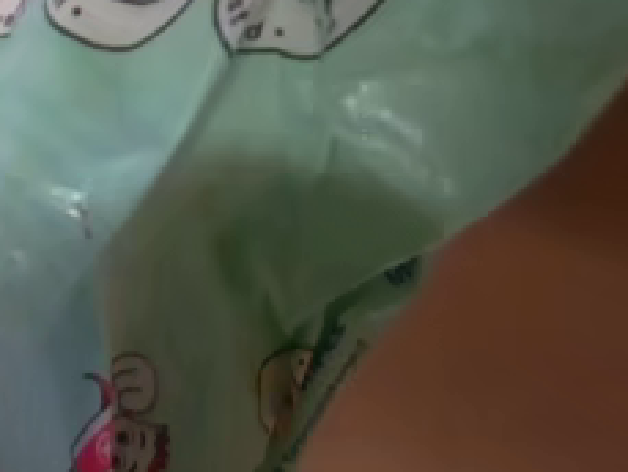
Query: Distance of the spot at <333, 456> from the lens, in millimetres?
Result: Approx. 214 millimetres.
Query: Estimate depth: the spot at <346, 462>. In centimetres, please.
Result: Approx. 21.4 centimetres.
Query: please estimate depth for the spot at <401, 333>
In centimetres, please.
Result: Approx. 21.6 centimetres.
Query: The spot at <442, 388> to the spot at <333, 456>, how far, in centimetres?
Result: Approx. 3.0 centimetres.
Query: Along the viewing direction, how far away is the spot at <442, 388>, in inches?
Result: Approx. 8.3 inches.
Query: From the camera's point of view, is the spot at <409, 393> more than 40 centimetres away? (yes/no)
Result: No.
